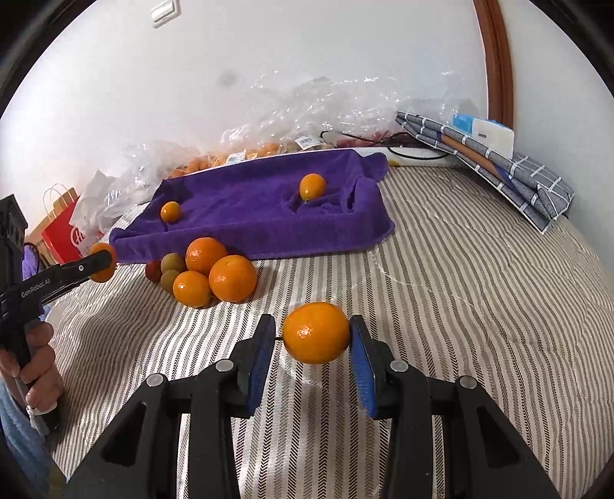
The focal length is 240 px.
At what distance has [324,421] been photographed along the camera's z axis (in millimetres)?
108

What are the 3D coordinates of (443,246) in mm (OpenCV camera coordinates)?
(124, -14, 197)

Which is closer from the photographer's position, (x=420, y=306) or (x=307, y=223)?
(x=420, y=306)

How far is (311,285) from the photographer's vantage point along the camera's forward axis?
188mm

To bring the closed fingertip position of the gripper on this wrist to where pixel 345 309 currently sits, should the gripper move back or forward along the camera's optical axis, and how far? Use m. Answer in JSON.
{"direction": "forward", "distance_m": 0.035}

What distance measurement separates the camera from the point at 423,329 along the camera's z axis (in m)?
0.141

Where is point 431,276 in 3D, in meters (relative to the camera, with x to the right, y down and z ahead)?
(0.097, 0.013, 0.173)

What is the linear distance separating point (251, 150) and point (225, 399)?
0.463 meters

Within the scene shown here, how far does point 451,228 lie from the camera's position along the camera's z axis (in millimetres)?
214

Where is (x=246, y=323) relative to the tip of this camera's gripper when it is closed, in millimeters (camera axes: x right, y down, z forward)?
(-50, 11, 40)

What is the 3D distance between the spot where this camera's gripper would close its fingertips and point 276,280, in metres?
0.079

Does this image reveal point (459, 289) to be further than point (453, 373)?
Yes

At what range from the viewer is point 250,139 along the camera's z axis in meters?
0.457

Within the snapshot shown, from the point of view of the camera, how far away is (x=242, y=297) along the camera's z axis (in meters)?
0.178

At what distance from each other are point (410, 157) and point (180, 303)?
1.204 feet

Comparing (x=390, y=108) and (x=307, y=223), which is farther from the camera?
(x=390, y=108)

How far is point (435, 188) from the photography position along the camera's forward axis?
0.286 meters

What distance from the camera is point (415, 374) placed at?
67 millimetres

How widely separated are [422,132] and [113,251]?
45.2 centimetres

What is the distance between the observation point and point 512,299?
138 millimetres

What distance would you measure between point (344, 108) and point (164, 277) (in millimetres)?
439

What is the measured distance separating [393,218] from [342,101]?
31.9 cm

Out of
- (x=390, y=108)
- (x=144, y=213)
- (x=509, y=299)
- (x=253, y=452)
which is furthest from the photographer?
(x=390, y=108)

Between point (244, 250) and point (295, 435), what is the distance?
164 mm

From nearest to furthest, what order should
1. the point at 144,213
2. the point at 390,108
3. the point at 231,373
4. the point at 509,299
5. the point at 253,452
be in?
the point at 231,373
the point at 253,452
the point at 509,299
the point at 144,213
the point at 390,108

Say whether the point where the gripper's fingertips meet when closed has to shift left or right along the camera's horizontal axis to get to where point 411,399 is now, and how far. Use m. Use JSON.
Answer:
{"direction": "right", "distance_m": 0.028}

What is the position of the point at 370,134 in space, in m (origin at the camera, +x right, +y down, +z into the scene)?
(0.103, -0.223, 0.364)
